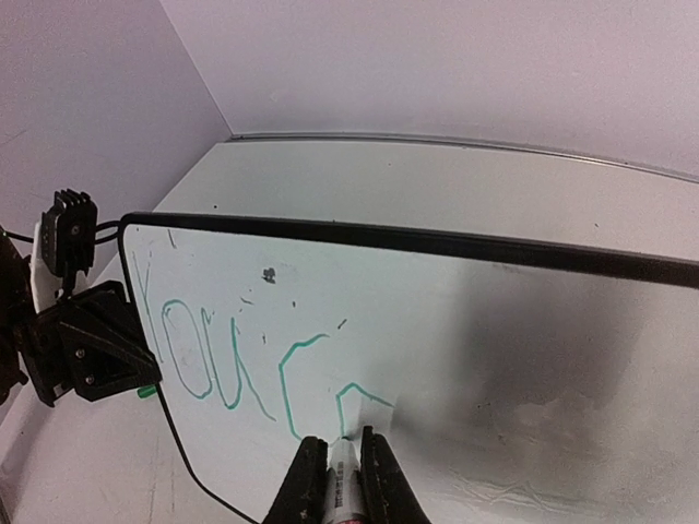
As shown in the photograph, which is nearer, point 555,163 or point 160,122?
point 555,163

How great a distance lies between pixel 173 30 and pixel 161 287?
24.28 inches

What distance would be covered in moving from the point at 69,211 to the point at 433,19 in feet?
1.33

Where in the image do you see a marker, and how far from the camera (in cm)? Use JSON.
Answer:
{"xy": [342, 486], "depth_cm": 7.2}

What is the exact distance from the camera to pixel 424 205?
389 mm

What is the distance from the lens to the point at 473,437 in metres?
0.10

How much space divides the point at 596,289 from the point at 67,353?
11.02 inches

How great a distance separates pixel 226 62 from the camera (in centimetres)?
57.0

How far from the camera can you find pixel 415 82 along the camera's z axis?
1.454ft

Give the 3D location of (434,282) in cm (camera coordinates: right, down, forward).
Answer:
(2.4, 0.5, 9.6)

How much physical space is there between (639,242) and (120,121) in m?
0.72

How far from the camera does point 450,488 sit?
113 millimetres

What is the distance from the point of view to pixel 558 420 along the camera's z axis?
0.284ft

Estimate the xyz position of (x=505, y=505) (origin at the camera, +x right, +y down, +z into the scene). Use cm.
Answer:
(5.7, 8.4, 10.3)

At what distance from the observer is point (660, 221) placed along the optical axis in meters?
0.27

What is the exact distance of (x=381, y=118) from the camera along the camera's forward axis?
518mm

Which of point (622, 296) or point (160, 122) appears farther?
point (160, 122)

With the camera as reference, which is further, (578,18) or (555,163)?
(555,163)
